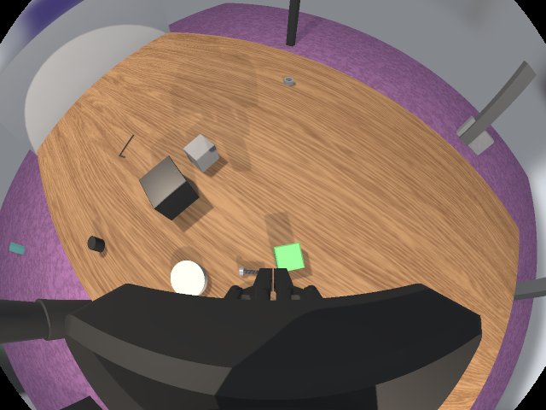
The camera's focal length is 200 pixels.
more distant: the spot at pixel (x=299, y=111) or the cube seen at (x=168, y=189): spot at pixel (x=299, y=111)
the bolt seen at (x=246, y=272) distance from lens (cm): 22.3
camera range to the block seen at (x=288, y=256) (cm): 21.0
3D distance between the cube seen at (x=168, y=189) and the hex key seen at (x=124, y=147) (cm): 19.9
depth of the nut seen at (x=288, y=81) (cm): 34.3
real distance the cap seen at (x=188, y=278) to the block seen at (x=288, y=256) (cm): 12.2
